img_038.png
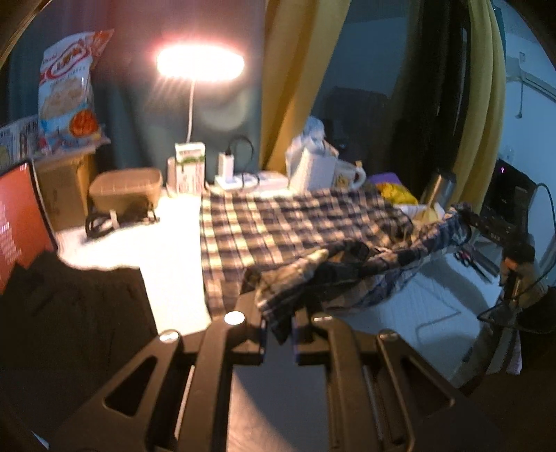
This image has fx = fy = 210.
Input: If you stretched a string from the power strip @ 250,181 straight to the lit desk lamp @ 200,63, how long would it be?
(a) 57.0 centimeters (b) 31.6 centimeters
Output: (b)
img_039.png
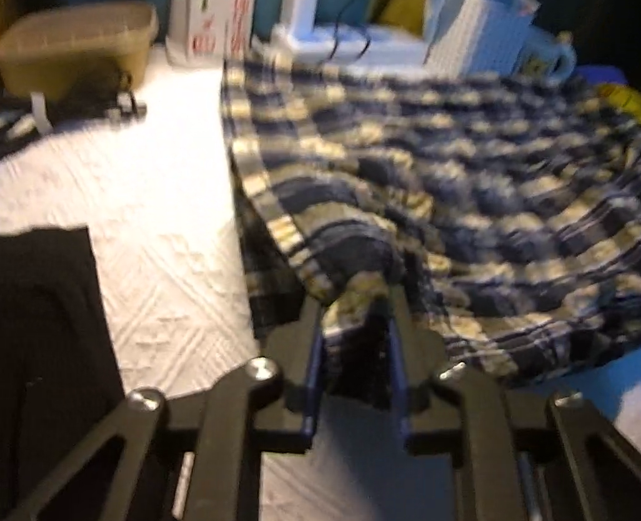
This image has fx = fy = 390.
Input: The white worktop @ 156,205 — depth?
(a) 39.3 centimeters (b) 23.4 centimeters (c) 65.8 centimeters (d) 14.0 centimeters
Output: (b)
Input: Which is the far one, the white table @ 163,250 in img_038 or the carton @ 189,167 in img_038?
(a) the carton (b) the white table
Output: (a)
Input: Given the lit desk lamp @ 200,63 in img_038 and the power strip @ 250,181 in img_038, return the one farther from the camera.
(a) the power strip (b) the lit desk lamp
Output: (a)
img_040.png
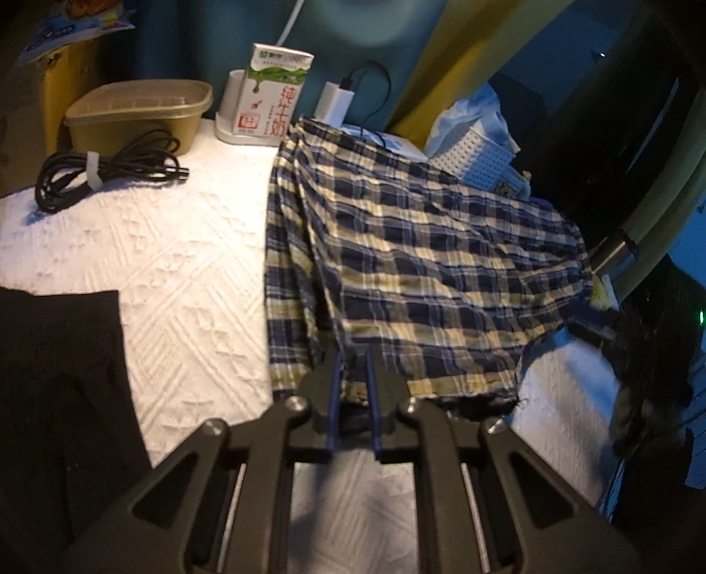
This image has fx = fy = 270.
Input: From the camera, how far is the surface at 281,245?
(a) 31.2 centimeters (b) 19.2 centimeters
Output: (b)
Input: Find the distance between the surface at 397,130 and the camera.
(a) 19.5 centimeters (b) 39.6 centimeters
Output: (b)
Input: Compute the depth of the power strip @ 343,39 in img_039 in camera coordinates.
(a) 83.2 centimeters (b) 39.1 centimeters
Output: (b)
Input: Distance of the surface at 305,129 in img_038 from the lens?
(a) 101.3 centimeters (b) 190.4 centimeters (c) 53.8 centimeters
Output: (c)
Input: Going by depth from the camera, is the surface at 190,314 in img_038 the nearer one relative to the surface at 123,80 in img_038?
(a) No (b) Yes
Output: (b)
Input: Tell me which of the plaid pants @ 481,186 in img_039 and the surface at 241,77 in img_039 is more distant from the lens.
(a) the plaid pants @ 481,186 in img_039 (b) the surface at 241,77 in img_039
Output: (b)
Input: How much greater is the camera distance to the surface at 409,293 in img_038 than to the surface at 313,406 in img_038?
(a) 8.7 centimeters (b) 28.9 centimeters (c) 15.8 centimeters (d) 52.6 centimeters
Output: (c)
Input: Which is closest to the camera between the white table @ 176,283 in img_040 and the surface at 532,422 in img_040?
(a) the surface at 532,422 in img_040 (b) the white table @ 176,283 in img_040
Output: (b)
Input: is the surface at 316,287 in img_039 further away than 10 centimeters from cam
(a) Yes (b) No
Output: (a)
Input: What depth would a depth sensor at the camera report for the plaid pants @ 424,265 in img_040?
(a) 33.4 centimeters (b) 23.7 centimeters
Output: (b)
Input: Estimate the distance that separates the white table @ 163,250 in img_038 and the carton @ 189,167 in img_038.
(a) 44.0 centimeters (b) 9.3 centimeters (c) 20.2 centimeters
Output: (c)
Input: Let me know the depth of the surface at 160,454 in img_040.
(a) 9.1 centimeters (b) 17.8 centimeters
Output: (a)
